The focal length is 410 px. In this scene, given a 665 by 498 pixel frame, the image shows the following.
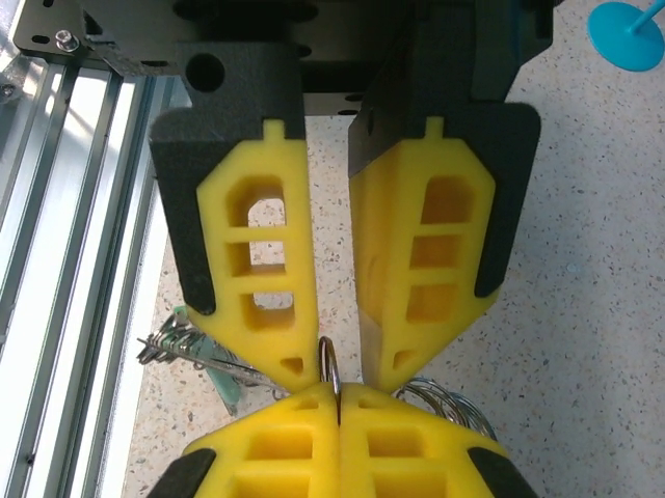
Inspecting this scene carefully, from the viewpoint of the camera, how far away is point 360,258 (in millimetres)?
111

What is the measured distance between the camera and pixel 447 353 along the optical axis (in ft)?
0.86

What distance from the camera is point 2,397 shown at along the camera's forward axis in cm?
22.0

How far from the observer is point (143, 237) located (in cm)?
25.8

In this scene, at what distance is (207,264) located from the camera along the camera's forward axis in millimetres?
77

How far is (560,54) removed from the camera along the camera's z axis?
347 millimetres

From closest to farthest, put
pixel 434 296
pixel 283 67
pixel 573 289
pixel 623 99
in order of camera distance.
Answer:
pixel 283 67
pixel 434 296
pixel 573 289
pixel 623 99

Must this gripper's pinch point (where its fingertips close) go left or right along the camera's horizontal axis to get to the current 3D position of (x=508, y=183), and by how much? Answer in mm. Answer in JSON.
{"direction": "right", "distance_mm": 32}

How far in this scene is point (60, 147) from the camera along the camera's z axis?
0.26 m

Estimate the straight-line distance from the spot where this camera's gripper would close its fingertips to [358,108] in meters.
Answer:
0.08

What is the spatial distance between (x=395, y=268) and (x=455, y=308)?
18 mm

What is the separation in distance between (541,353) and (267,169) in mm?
263

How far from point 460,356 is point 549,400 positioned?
65mm

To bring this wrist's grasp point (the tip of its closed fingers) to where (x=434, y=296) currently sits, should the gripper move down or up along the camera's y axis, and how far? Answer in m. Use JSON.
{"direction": "up", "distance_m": 0.025}

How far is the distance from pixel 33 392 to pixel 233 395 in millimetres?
109

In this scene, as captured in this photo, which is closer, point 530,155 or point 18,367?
point 530,155

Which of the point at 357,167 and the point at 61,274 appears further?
the point at 61,274

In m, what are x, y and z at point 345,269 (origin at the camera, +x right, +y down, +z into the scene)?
(0.007, 0.011, 0.267)

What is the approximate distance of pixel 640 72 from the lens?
0.35m

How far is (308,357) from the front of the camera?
0.288ft

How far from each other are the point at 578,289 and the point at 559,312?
0.079ft

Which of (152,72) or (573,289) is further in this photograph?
(573,289)

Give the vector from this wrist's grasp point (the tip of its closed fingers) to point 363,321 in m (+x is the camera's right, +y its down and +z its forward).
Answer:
(0.006, -0.017, 0.014)

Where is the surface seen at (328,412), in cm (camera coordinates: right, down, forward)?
(-0.1, 3.0, 7.5)

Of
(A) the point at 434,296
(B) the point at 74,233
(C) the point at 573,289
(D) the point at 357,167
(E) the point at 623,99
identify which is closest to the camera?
(A) the point at 434,296

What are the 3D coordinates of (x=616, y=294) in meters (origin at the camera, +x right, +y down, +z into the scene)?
(0.204, 0.030, 0.291)

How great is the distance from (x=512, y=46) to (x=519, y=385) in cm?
24.6
